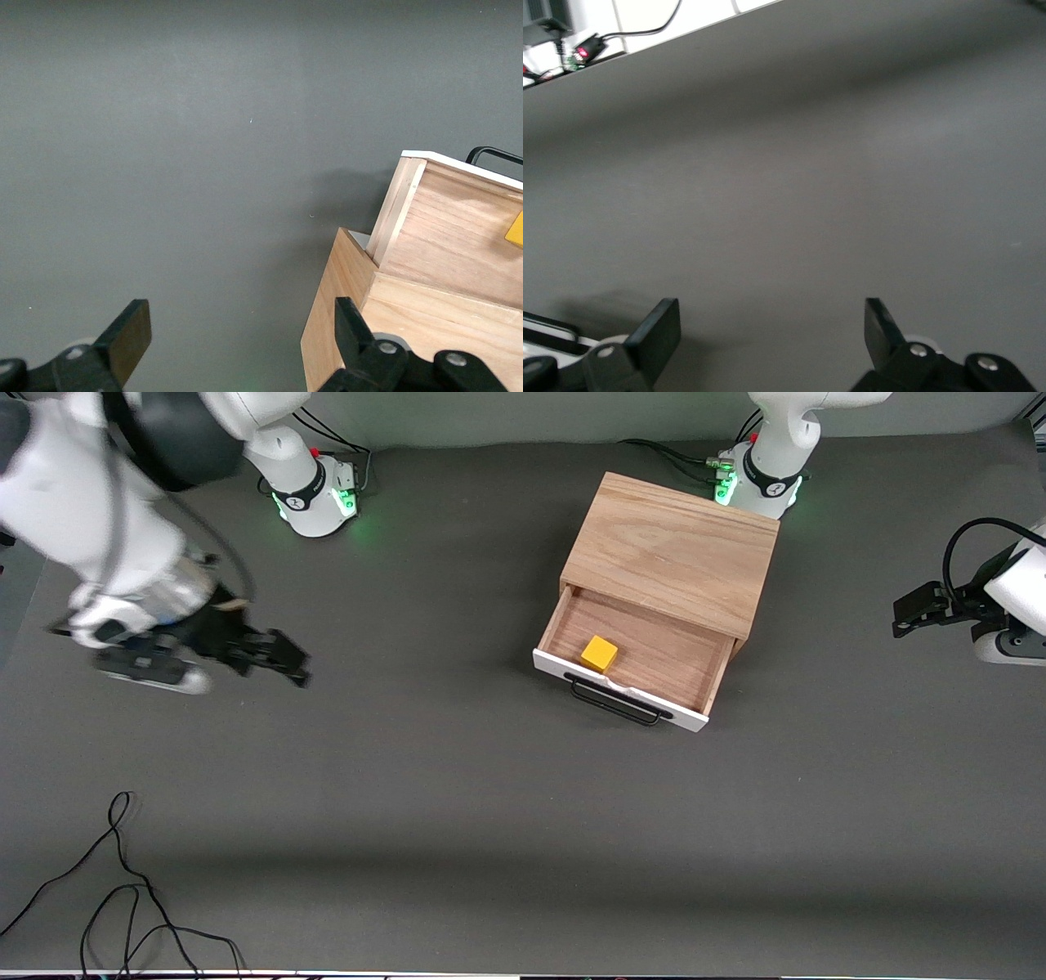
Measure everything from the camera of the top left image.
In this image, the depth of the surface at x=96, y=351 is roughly 11.2 centimeters.
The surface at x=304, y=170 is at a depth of 57.4 centimeters.
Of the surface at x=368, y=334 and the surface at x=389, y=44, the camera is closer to the surface at x=368, y=334.
